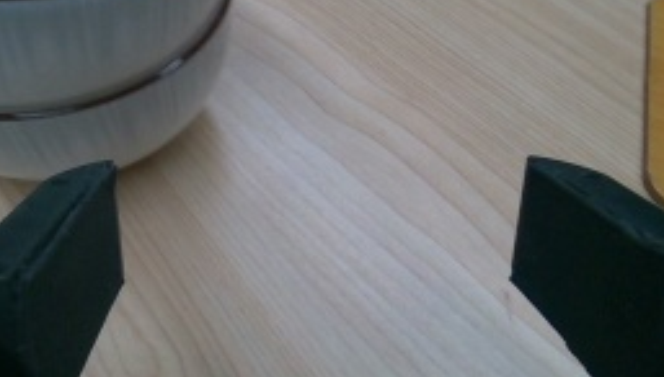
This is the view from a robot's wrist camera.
### What's the distance from my viewpoint to point <642, 161>?
Looks like 23.8 cm.

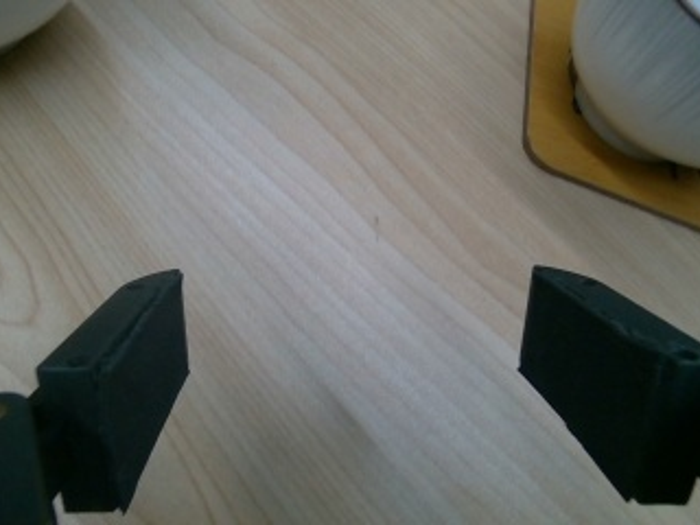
### What's the distance from my viewpoint to point <228, 477>?
Looks like 12.0 cm.

